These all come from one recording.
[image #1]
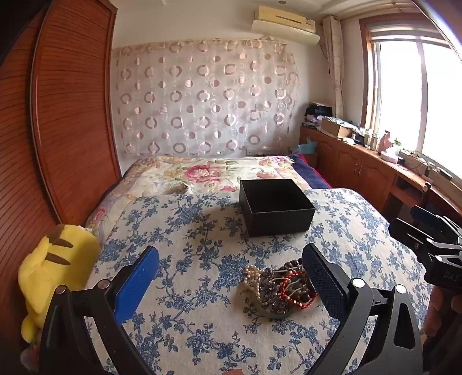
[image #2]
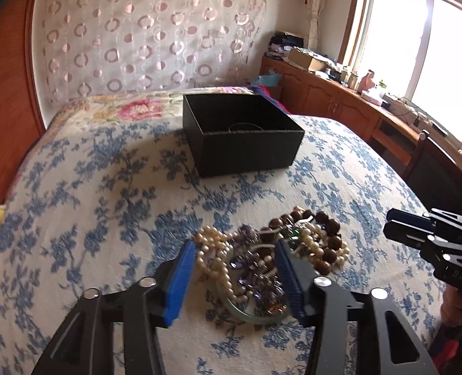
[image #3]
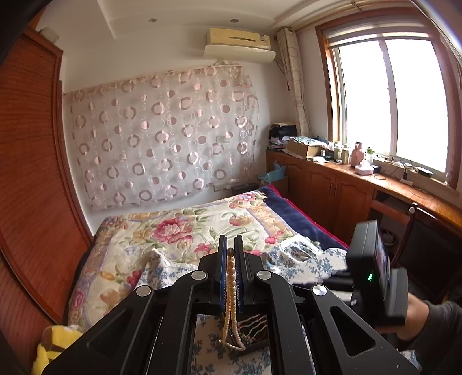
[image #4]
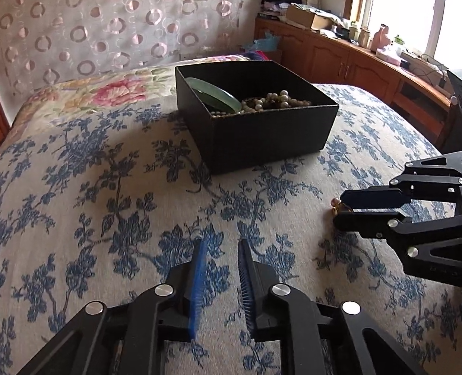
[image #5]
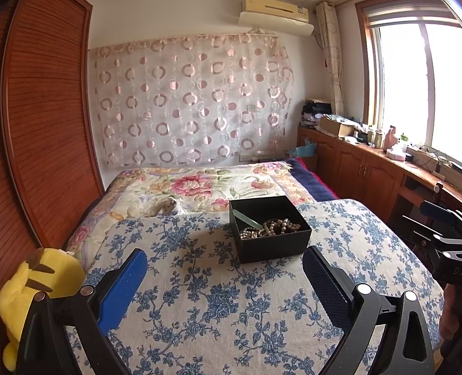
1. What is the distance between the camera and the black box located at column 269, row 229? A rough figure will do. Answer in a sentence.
I'd say 0.4 m.
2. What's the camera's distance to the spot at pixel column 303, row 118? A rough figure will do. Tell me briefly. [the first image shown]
Somewhere near 2.1 m.
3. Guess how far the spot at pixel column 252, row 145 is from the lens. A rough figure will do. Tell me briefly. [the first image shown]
About 2.2 m from the camera.
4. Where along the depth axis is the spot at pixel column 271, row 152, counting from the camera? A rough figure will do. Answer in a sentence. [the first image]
The spot at pixel column 271, row 152 sits about 2.2 m away.
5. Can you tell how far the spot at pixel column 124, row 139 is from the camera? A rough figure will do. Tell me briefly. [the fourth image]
Looks like 0.2 m.
